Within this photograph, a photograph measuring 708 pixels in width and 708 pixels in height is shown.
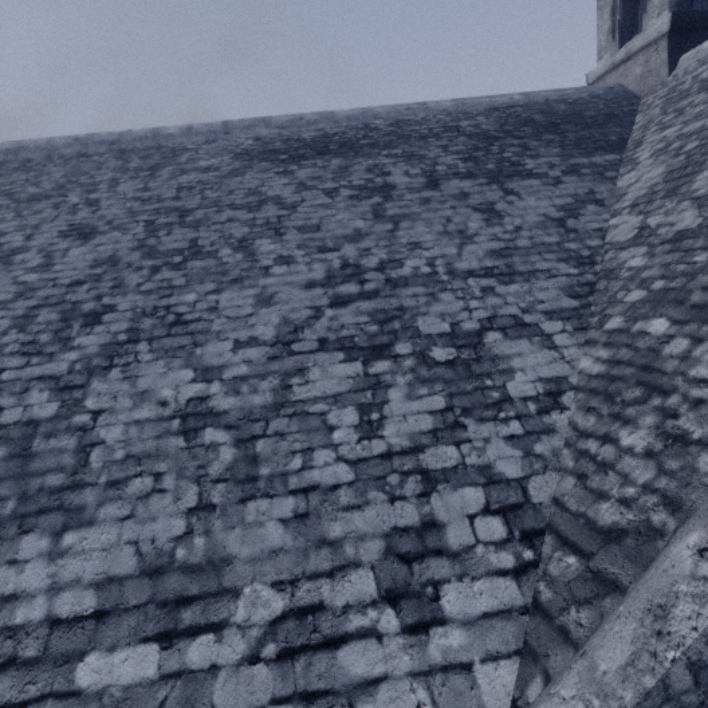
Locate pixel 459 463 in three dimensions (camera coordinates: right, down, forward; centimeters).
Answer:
(89, 95, 372)

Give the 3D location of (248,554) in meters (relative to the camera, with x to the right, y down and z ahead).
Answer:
(-0.81, 1.54, 3.15)

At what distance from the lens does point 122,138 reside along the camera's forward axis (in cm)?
723

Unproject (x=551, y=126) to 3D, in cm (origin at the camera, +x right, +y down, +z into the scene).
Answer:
(325, -375, 762)

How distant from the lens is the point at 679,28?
7.82m

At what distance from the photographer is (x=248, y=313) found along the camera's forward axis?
185 inches

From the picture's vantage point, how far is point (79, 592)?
115 inches

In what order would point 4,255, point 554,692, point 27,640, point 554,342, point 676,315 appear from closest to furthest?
point 554,692
point 27,640
point 676,315
point 554,342
point 4,255

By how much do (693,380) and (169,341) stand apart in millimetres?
4582

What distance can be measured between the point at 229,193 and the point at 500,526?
18.2 ft

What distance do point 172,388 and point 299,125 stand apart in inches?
223

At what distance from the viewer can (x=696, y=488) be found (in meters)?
2.78

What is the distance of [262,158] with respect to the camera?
697cm

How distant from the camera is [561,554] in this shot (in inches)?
124

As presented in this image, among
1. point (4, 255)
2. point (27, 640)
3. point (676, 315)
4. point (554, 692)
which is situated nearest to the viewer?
point (554, 692)

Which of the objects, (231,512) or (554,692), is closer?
(554,692)

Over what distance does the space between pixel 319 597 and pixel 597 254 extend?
5040 millimetres

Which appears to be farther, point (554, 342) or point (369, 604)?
point (554, 342)

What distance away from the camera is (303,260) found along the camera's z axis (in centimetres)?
528

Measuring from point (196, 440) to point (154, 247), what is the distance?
117 inches

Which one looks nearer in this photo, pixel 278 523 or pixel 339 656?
pixel 339 656

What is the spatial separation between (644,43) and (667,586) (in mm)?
9510

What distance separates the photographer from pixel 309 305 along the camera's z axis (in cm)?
482
